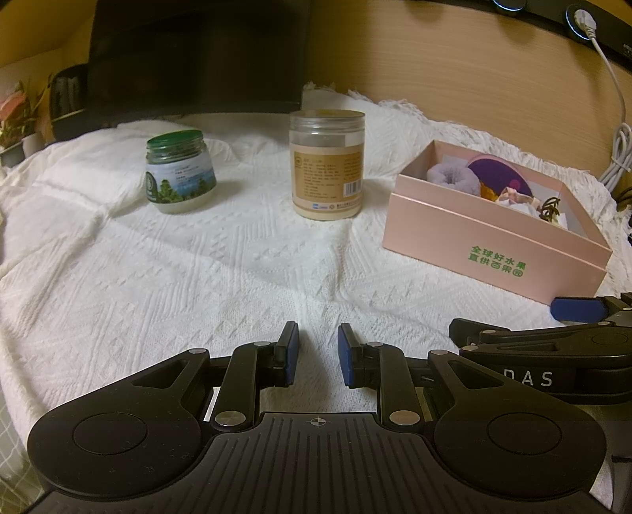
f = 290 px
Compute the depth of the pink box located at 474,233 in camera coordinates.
189mm.

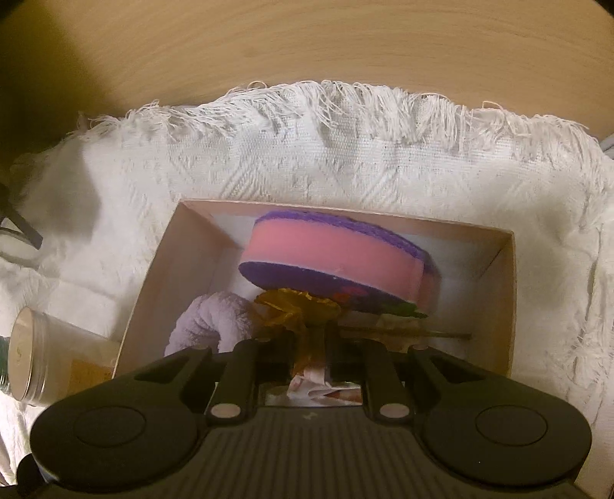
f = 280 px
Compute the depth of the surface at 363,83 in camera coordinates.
156mm.

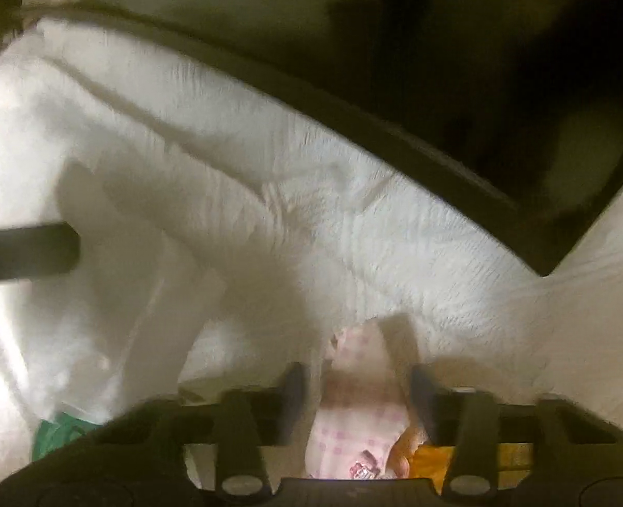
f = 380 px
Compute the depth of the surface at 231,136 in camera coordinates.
205mm.

